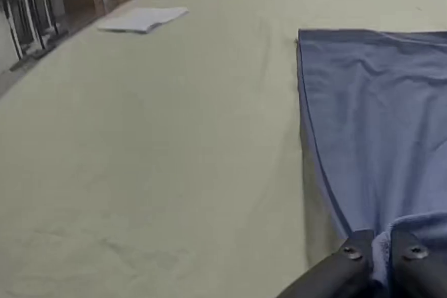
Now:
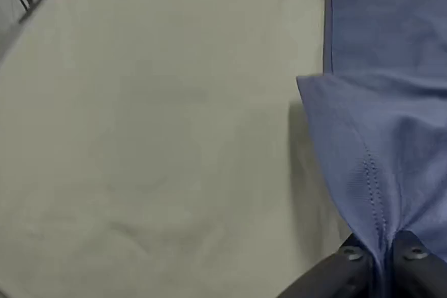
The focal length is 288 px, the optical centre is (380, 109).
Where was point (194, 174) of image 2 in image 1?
[185, 209]
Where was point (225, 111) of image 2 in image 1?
[215, 165]
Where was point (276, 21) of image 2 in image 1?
[260, 102]
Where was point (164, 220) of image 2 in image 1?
[154, 242]
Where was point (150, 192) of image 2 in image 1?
[144, 220]
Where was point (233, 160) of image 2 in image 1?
[219, 201]
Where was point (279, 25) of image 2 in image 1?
[262, 105]
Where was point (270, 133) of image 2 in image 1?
[251, 183]
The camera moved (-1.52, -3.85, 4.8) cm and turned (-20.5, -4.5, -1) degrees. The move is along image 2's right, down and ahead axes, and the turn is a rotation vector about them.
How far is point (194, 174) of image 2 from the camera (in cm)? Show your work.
Match in image 1: (185, 209)
Lens distortion: too large to triangulate
Depth ≈ 16.2 cm
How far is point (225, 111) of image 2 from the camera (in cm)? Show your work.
Match in image 1: (215, 165)
Lens distortion: too large to triangulate
Depth ≈ 19.1 cm
